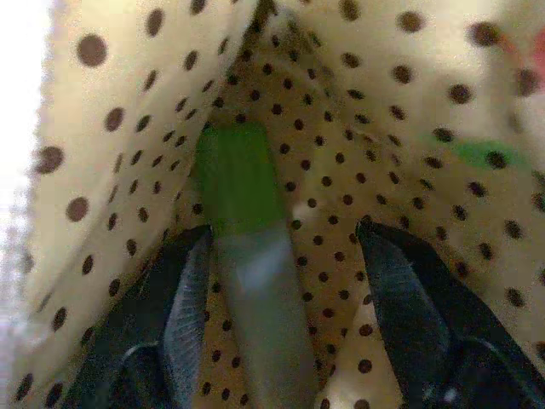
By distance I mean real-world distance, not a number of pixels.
The Euclidean distance from the spot at pixel [352, 95] to the spot at pixel [134, 192] measures 0.056 m.
The spot at pixel [116, 180] has a depth from the camera of 0.063 m.
The camera depth at the spot at pixel [324, 110] is 0.108 m.
The spot at pixel [500, 134] lies at roughly 0.062 m from the camera.
Seen from the camera, the spot at pixel [318, 324] lies at a depth of 0.119 m.
